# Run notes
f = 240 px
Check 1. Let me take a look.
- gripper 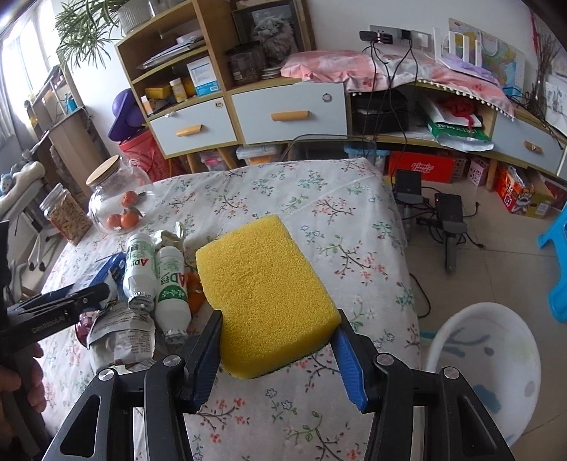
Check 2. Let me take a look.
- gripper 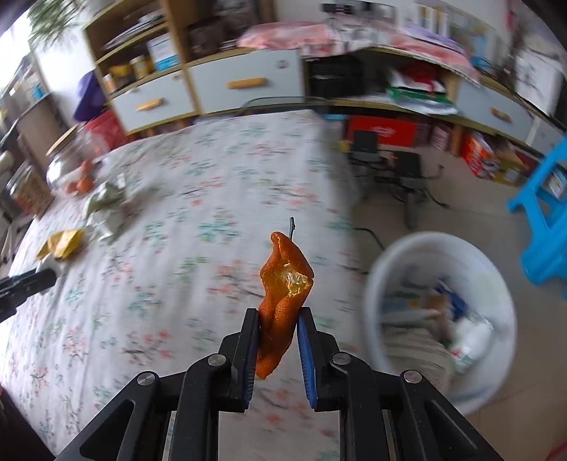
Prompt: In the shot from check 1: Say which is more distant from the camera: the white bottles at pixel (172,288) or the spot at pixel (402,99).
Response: the spot at pixel (402,99)

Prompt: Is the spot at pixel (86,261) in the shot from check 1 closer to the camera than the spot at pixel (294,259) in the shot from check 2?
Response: no

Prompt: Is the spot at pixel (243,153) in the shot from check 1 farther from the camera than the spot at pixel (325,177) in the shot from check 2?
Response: yes

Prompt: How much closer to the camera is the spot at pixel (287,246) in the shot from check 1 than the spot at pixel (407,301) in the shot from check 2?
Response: 12.4 centimetres

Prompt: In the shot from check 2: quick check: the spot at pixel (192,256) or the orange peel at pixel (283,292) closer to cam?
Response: the orange peel at pixel (283,292)

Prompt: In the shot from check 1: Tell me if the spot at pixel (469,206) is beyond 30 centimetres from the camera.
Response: yes

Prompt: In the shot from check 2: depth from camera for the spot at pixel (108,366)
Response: roughly 15.1 centimetres

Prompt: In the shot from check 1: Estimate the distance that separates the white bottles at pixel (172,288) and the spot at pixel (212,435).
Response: roughly 15.1 centimetres

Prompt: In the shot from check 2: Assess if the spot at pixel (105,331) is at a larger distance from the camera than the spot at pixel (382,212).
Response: no

